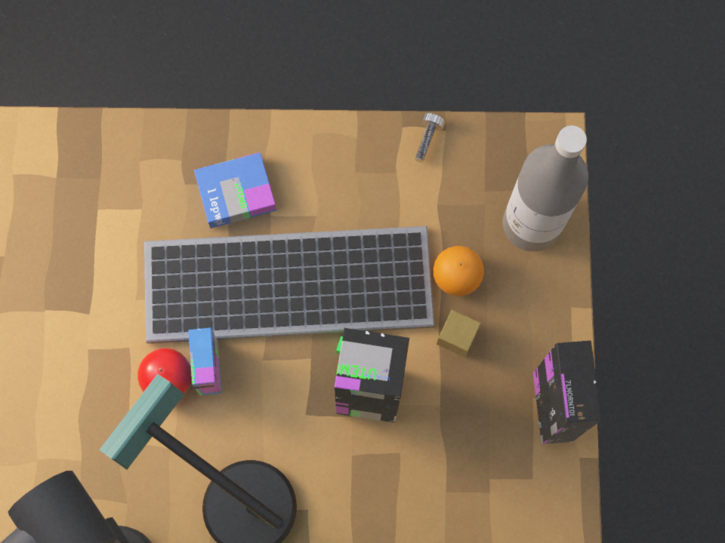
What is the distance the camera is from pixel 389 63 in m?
2.454

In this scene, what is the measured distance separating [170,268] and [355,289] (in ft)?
0.763

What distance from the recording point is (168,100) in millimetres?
2430

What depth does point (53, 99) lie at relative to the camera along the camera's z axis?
7.965 feet

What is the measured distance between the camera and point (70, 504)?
1.069 m

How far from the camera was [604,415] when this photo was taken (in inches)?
89.82

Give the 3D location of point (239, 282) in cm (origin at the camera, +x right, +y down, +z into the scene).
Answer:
(-15.3, 1.4, 157.8)

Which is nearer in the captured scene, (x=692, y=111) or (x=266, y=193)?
(x=266, y=193)

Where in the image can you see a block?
(458, 333)

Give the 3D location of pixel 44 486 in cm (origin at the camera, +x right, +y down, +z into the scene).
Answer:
(-26.8, 18.2, 106.8)

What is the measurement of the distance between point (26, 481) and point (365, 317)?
457 mm

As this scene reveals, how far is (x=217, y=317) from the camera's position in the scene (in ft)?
5.138

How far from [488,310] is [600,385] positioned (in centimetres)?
77.3

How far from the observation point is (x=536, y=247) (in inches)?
62.69

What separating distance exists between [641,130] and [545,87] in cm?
20.1

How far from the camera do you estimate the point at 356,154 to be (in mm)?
1641

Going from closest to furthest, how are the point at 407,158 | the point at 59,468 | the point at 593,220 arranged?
1. the point at 59,468
2. the point at 407,158
3. the point at 593,220

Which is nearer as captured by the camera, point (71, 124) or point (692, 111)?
point (71, 124)
